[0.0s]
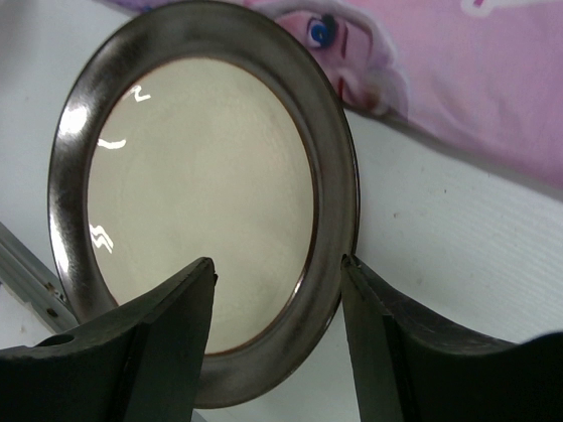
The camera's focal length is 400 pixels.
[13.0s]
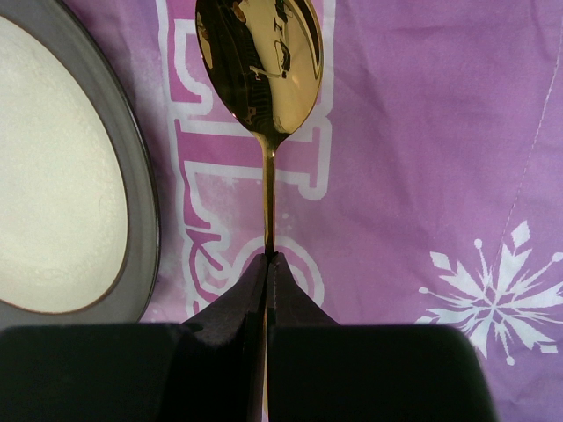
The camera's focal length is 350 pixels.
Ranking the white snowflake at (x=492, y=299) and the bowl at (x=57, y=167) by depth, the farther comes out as the bowl.
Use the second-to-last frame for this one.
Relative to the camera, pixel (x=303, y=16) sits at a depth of 7.5 inches.
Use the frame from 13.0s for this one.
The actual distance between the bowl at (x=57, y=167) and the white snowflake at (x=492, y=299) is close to 8.8 inches.
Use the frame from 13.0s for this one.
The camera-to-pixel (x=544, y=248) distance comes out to 5.5 inches.
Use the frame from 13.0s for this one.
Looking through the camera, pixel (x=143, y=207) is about 6.1 inches away.
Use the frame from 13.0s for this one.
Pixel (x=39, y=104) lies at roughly 6.7 inches from the camera.
